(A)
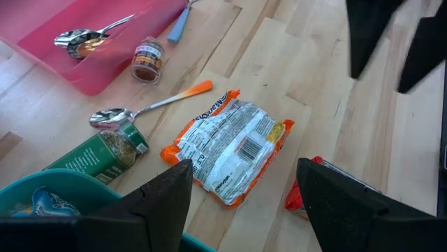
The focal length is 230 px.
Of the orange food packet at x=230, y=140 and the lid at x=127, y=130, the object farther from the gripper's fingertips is the lid.
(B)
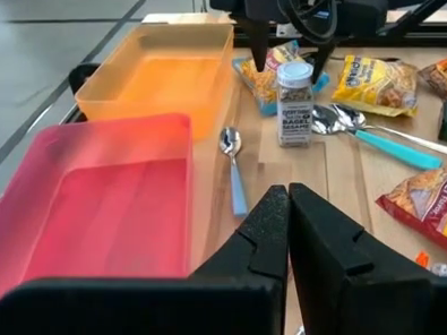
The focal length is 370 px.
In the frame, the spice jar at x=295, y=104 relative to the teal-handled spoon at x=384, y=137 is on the left.
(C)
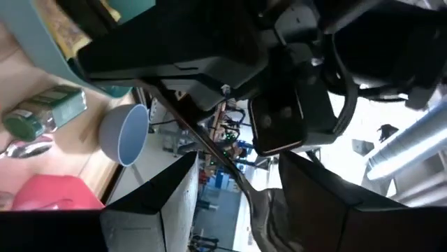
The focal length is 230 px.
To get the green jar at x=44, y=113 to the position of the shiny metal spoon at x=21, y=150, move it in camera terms 35 millimetres to the left, 51 millimetres down and 4 millimetres forward.
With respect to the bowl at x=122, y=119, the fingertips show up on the right side of the frame.
